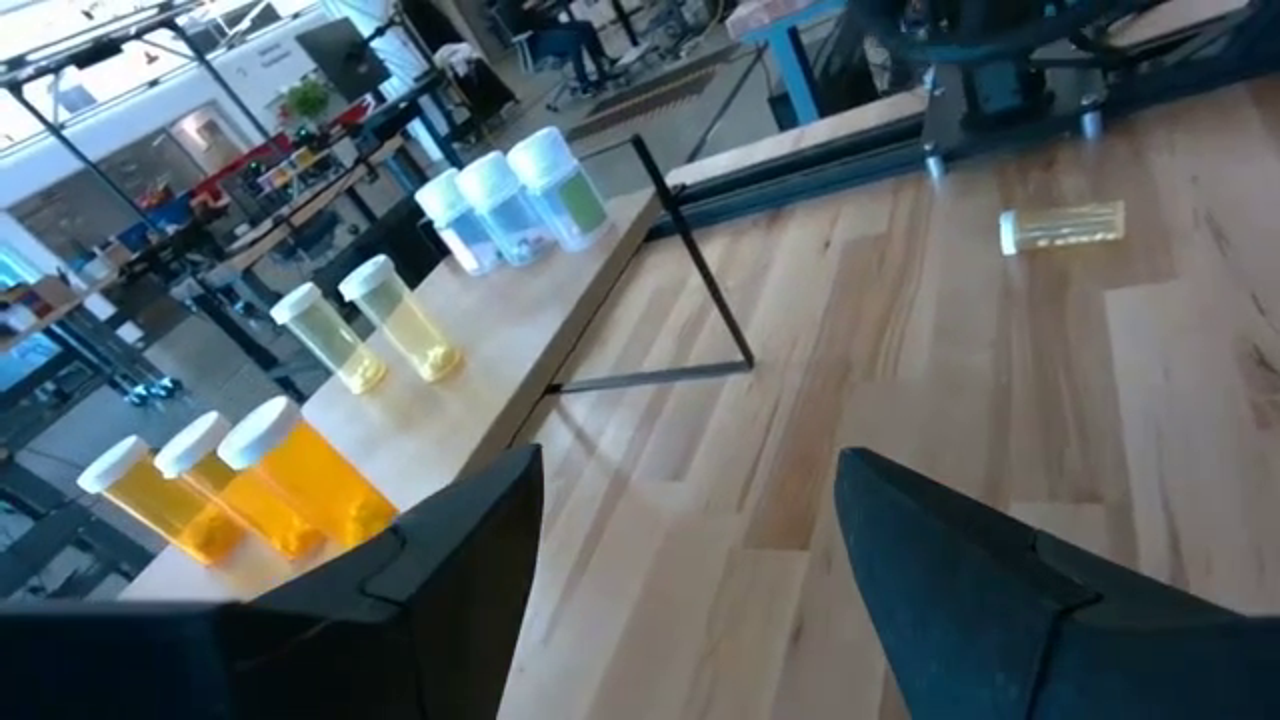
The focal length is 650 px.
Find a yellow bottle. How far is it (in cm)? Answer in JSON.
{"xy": [251, 501], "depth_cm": 24.8}
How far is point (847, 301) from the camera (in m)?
0.46
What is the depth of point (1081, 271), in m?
0.38
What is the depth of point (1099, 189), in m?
0.42
